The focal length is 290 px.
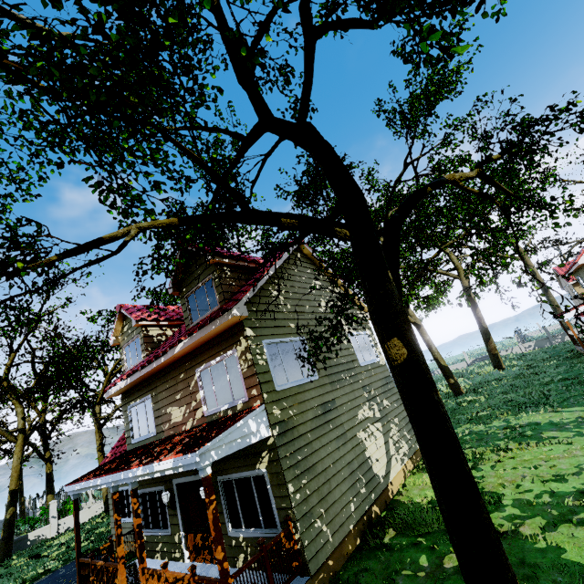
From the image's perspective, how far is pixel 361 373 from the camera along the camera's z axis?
1134 centimetres

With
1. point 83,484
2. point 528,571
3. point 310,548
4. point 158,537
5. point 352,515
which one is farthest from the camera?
point 158,537

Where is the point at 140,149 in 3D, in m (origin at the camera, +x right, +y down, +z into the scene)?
(-3.74, -3.52, 7.19)

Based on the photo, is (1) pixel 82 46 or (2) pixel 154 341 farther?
(2) pixel 154 341

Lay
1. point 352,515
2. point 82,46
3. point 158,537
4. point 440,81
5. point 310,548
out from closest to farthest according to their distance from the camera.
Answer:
1. point 82,46
2. point 310,548
3. point 352,515
4. point 158,537
5. point 440,81

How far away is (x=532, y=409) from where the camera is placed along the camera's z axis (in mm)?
12859

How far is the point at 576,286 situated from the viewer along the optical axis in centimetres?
4212

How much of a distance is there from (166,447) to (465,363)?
145ft

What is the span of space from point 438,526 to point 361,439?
9.68 feet

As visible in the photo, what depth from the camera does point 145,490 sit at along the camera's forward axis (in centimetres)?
1037

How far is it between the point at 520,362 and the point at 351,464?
91.0 feet

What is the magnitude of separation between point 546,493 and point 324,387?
574 centimetres

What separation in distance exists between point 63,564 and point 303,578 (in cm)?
1521

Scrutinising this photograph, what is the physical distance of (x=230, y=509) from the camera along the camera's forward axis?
25.3 ft

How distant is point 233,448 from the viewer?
19.9 ft

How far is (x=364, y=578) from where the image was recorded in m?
6.08

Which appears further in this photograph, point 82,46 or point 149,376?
point 149,376

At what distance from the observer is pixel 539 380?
18.5 m

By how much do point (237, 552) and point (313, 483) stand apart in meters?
2.68

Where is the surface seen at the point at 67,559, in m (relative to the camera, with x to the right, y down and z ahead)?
(-10.71, 12.80, 13.96)

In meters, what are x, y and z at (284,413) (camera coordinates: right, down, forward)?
(-0.20, 3.12, 7.48)

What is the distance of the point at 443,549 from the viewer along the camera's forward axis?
6.12m
